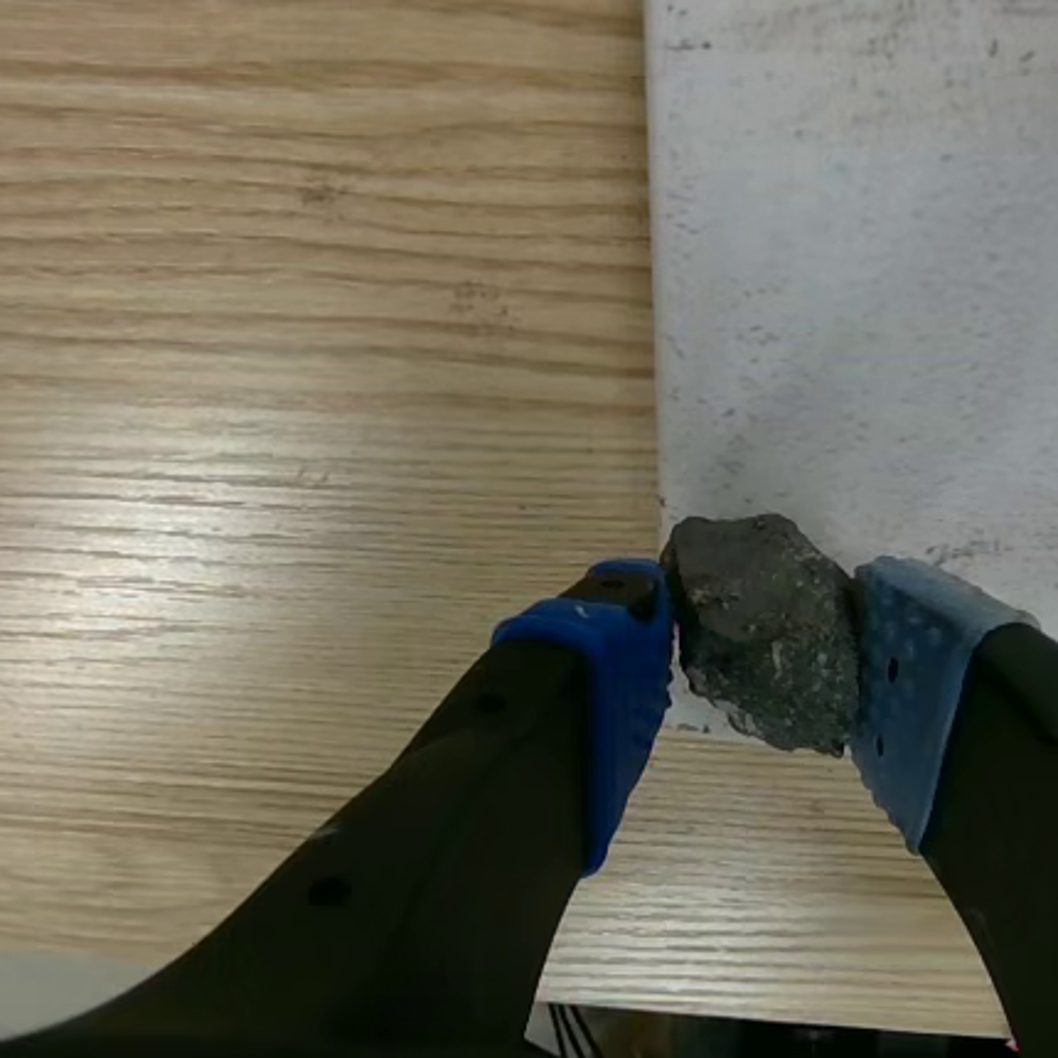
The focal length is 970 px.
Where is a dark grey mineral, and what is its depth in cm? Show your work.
Pixel: (768, 633)
Opposite edges: (680, 638), (855, 632)
Span in the image = √((855 − 680)² + (638 − 632)²) = 175 px
Real span ≈ 2.2 cm
Depth = focal length × real span / span in the image = 970 × 2.2 / 175 = 12.2 cm
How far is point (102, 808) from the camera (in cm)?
17.0
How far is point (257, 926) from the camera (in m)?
0.070
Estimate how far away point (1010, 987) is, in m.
0.101
